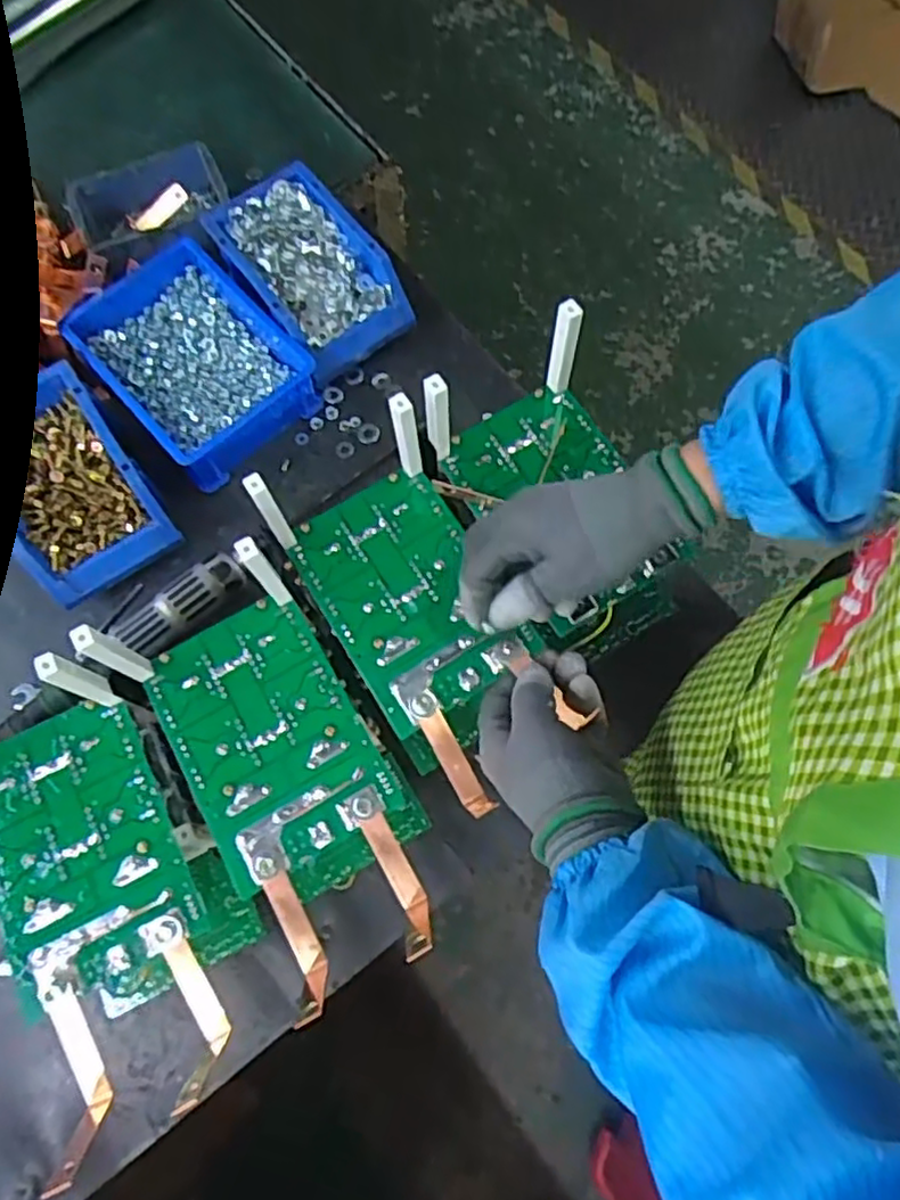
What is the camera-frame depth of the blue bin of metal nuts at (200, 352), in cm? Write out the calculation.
Edges: (126, 276), (274, 439)
Real size across the view ≈ 20.2 cm
Size in pixels = √((274 − 126)² + (439 − 276)²) = 220 px
Focal length ≈ 750 px
Distance from the camera = focal length × real size ÷ size in pixels = 750 × 20.2 ÷ 220 = 68.9 cm
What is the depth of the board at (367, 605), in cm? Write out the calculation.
Edges: (394, 395), (481, 817)
Real size across the view ≈ 26.6 cm
Size in pixels = √((481 − 394)² + (817 − 395)²) = 431 px
Distance from the camera = focal length × real size ÷ size in pixels = 750 × 26.6 ÷ 431 = 46.3 cm
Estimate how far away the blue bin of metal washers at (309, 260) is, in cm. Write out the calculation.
Edges: (249, 189), (378, 350)
Real size across the view ≈ 19.1 cm
Size in pixels = √((378 − 249)² + (350 − 189)²) = 206 px
Distance from the camera = focal length × real size ÷ size in pixels = 750 × 19.1 ÷ 206 = 69.5 cm
